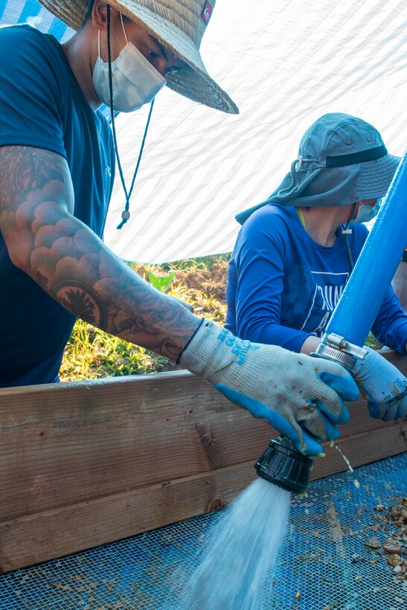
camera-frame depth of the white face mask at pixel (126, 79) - 48 inches.
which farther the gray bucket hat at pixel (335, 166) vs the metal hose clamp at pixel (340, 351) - The gray bucket hat.
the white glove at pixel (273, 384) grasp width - 3 inches.
